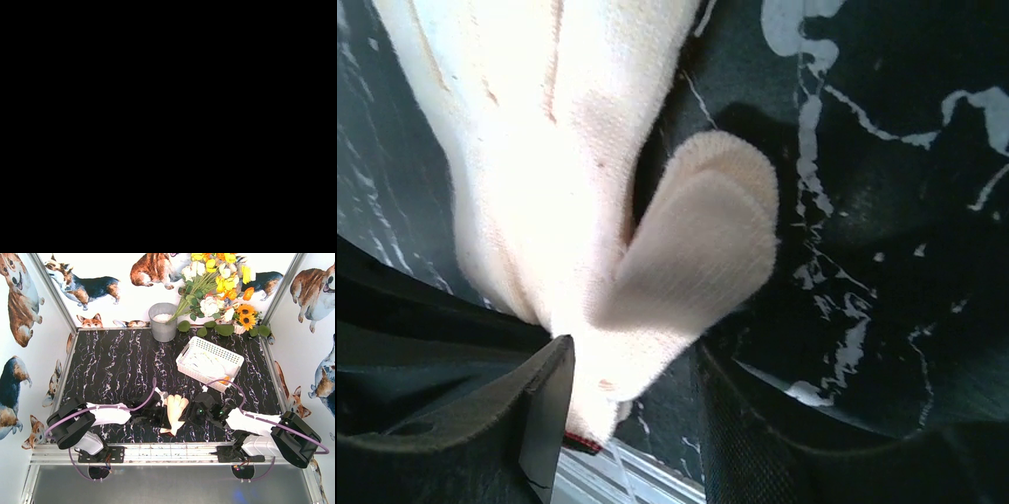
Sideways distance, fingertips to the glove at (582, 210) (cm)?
The horizontal offset in the image from the tool tip to the glove at (582, 210) is 1.5 cm left.
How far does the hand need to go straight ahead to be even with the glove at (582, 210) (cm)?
In the gripper's forward direction, the gap from the tips to the glove at (582, 210) measures 2.7 cm.
